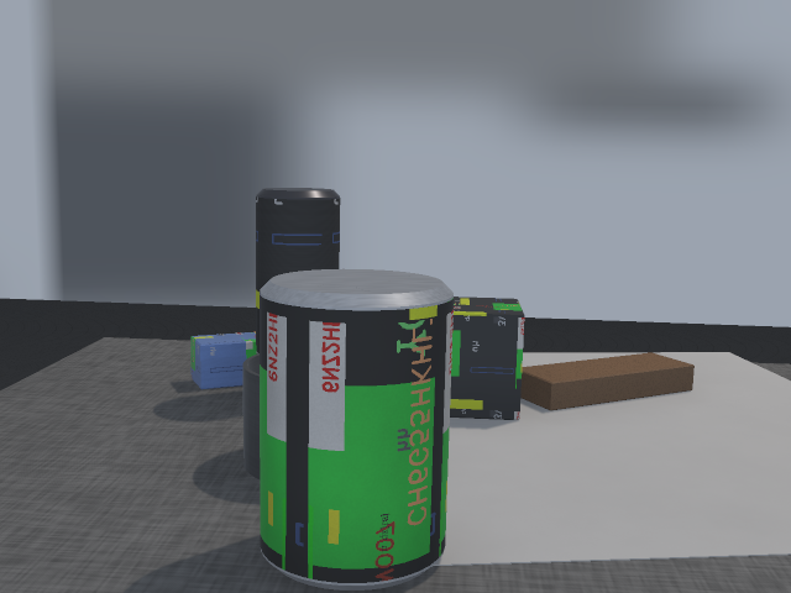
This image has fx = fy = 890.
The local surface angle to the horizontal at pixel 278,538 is 90 degrees.
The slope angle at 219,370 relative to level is 90 degrees.
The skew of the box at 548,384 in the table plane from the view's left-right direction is 28 degrees.
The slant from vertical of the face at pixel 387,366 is 0 degrees.
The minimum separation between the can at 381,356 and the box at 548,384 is 20 cm.
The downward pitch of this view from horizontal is 9 degrees.
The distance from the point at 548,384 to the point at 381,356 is 27 cm.
